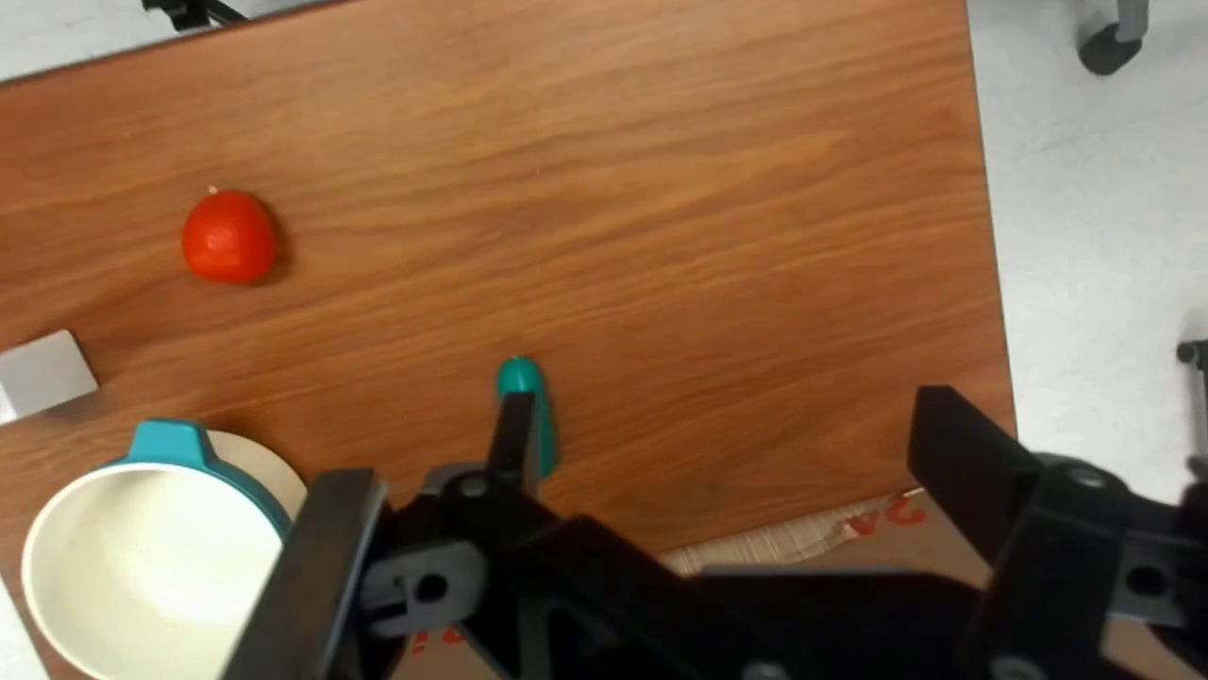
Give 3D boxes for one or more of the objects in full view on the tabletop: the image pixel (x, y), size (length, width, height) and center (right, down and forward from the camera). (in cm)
red tomato: [228, 236], [4.4, 3.9, 2.7], [-18.5, -5.3, 35.3] cm

